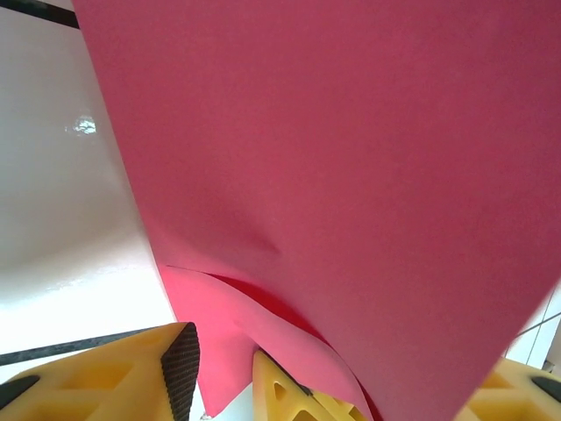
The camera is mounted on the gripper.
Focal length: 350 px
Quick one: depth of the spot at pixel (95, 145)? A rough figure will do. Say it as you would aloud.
one hundred three millimetres

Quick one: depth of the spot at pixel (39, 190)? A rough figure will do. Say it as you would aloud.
ninety-eight millimetres

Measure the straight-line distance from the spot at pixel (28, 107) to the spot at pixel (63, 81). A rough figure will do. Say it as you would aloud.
eleven millimetres

